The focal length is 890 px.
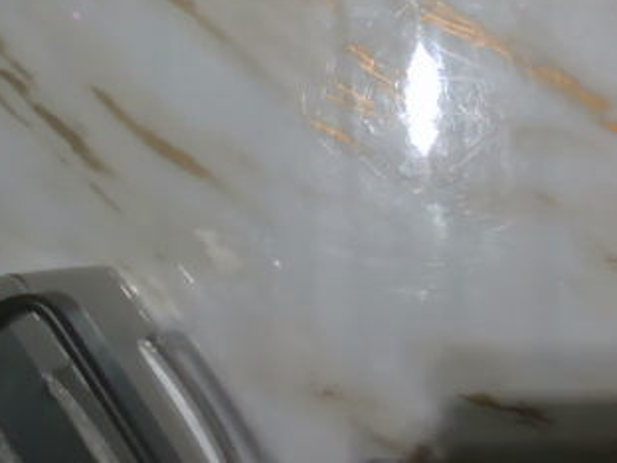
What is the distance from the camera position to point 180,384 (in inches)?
16.39

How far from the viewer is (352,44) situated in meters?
0.429

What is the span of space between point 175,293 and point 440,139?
14.7 centimetres

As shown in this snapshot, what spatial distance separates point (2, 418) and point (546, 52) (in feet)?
0.928

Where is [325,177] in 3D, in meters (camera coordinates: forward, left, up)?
(0.431, -0.008, 0.026)

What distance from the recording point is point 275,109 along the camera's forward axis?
1.424 feet

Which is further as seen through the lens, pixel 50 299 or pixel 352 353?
pixel 352 353

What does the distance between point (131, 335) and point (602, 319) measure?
0.713 ft

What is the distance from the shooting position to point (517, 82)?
1.370 ft

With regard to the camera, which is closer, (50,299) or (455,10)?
(50,299)

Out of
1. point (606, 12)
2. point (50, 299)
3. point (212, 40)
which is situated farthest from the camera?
point (212, 40)

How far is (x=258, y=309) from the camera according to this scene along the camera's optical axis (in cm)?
43.6

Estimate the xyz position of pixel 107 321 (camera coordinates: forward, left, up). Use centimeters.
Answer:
(40.1, 8.5, -3.9)

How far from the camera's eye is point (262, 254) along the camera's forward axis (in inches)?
17.15

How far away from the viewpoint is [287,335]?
1.425 ft

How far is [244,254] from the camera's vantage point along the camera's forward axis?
43.7 centimetres

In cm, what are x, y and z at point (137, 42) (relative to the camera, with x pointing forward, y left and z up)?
(44.3, 8.0, 8.9)

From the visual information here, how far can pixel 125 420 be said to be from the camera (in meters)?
0.275

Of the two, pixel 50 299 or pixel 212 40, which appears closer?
pixel 50 299

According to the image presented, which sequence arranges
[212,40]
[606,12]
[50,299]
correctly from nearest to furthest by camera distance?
[50,299], [606,12], [212,40]

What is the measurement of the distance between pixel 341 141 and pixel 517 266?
0.339ft

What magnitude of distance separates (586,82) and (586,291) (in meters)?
0.100

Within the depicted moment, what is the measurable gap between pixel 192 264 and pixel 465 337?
136mm
